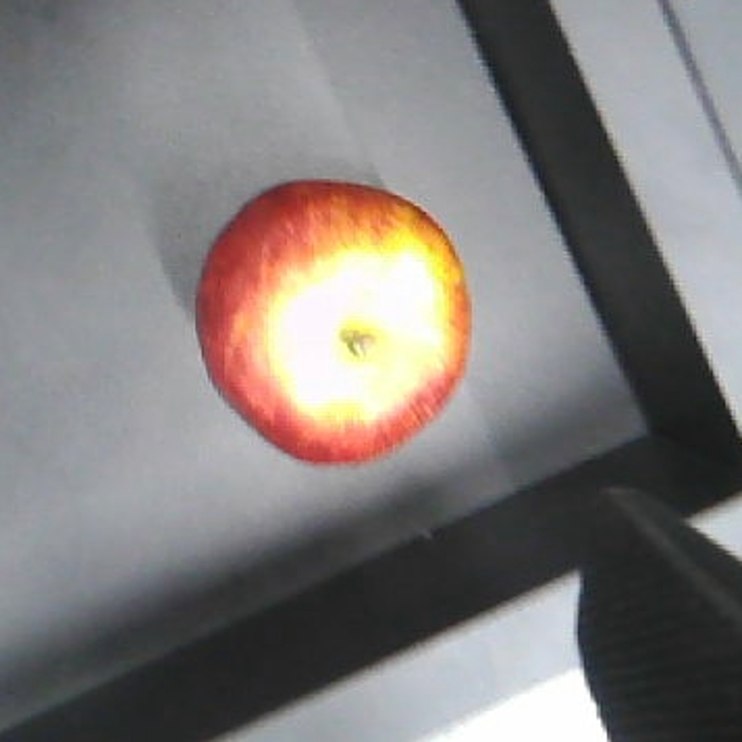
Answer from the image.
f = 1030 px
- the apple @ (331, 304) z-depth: 23.8 cm
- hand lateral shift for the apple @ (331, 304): right 1.8 cm
